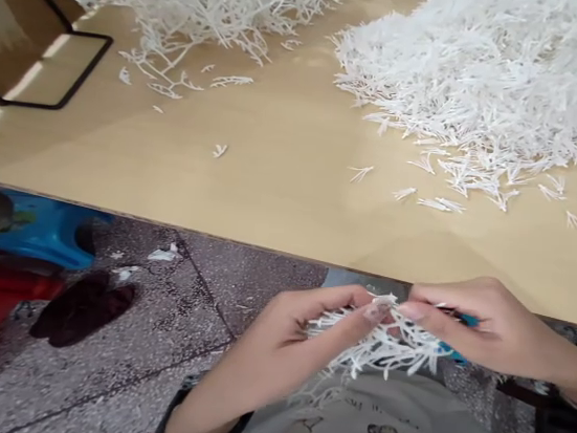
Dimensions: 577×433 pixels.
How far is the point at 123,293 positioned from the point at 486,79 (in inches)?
43.29

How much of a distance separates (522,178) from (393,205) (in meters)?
0.15

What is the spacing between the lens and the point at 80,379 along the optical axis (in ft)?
3.10

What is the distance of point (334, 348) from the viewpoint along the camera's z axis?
0.529 ft

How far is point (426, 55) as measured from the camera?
31.1 cm

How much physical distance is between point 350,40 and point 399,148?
20.2 cm

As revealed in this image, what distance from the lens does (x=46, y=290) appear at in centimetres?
104.5

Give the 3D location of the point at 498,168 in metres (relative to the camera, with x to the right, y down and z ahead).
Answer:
(0.218, -0.066, 0.310)

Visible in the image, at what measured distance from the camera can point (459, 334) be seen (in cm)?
16.5

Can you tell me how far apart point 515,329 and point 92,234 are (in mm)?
1304

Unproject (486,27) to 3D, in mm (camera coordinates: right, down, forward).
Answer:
(180, -225, 281)

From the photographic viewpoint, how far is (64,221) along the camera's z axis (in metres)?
1.04

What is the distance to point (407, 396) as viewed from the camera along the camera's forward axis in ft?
1.08

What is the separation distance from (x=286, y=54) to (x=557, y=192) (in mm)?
371

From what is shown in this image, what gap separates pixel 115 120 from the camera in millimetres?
362

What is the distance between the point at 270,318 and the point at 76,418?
3.414 feet

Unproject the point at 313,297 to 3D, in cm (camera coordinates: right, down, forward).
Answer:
(1.5, 6.0, 18.1)

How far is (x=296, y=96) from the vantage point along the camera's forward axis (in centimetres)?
37.5
